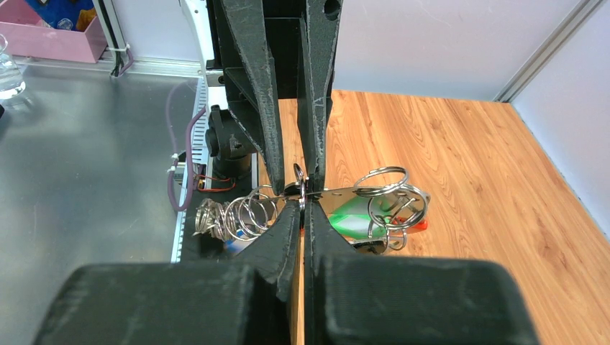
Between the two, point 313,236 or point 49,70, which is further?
point 49,70

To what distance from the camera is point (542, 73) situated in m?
0.792

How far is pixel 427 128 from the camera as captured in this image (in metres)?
0.735

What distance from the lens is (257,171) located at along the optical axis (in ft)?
1.858

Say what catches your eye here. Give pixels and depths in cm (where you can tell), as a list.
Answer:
- silvery coiled chain (234, 215)
- green tag (352, 219): 13.8 cm

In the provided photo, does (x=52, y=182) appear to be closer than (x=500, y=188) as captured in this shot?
Yes

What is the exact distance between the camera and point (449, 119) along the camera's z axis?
0.771m

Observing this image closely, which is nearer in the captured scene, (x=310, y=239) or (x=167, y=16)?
(x=310, y=239)

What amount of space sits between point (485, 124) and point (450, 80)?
151 mm

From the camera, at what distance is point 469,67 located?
0.804m

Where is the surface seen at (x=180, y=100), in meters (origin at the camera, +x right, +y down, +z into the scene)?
(-0.257, -0.147, 0.650)

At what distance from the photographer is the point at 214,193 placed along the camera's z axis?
528 mm

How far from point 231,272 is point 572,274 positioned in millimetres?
753

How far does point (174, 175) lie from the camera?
1.770 ft

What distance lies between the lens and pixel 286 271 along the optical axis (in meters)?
0.069

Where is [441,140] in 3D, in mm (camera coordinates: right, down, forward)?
(326, -71, 718)

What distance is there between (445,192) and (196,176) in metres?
0.488

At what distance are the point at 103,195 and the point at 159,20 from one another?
0.383m
